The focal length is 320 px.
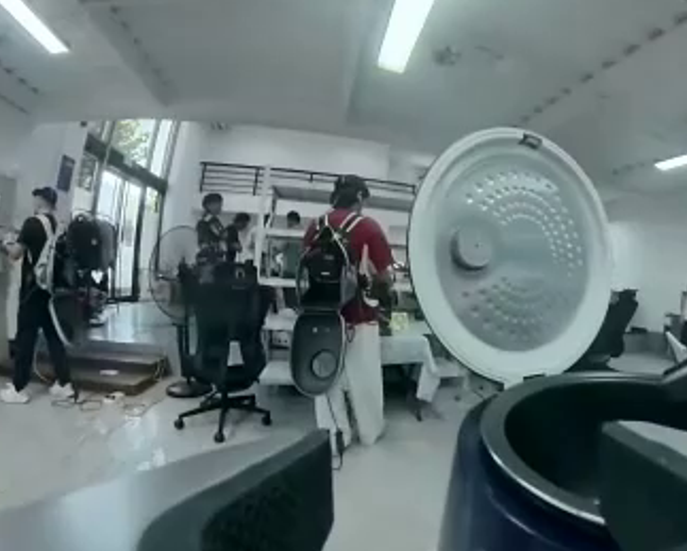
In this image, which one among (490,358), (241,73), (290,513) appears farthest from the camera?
(241,73)

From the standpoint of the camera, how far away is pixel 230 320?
7.063ft

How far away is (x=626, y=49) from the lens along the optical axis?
4.736ft

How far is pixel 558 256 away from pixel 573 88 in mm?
3007

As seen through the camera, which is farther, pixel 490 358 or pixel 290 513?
pixel 490 358

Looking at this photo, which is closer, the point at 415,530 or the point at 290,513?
the point at 290,513

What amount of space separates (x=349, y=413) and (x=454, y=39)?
2709mm

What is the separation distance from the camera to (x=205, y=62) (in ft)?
8.82

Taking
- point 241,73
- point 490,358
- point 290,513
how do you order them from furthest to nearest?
point 241,73 → point 490,358 → point 290,513

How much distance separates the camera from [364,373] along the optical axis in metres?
1.87

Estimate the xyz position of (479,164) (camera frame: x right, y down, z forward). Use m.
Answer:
(0.124, -0.109, 0.281)

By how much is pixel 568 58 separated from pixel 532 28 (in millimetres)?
465

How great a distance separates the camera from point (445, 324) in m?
0.27

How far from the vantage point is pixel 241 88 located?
3.06 m

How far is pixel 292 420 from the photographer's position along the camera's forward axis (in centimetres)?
241.3

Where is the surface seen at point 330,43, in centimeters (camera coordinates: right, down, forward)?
(-21.9, -174.9, 227.1)

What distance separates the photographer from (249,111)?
328.5 centimetres

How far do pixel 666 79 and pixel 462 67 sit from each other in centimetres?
178.2

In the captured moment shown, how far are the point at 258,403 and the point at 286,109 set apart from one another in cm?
276.0

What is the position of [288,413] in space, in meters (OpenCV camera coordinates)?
(-0.470, 1.053, 2.530)

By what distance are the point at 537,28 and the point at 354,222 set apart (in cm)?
186.1

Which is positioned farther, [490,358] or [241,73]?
[241,73]

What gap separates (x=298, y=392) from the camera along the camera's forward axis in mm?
2968
